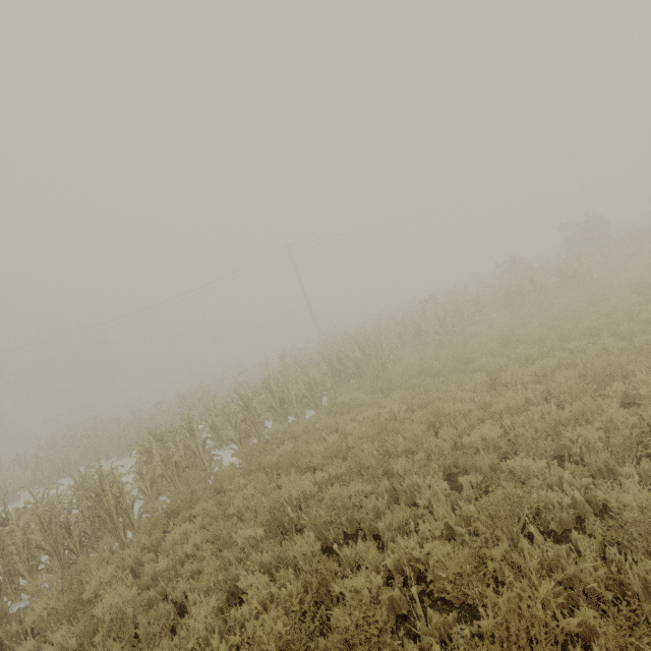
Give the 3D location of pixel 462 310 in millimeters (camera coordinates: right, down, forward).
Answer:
(6495, -700, 15453)

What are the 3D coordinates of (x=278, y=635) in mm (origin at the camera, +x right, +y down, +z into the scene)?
(-446, 2918, 3066)

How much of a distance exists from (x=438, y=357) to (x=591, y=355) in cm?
550

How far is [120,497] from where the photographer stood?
24.3 feet

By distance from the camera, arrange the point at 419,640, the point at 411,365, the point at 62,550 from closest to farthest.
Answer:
1. the point at 419,640
2. the point at 62,550
3. the point at 411,365

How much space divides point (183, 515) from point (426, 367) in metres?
7.73

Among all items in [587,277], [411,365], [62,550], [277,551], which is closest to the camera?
[277,551]

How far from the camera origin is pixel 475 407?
23.0 feet

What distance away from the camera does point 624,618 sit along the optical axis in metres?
2.53

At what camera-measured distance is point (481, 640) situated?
2.92 m

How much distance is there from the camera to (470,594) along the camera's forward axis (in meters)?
3.11

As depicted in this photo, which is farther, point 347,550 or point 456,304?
point 456,304

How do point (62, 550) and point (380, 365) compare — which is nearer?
point (62, 550)

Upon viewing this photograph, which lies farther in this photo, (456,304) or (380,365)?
(456,304)

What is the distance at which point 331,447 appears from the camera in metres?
6.88

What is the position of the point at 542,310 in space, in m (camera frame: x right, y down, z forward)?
(8.97, -0.61, 13.45)

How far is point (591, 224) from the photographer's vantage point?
22.4 meters

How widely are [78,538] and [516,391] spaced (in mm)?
9767

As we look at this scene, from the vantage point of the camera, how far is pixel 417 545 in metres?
3.95

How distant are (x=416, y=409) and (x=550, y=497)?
428cm

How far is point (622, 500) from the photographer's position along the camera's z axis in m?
3.31
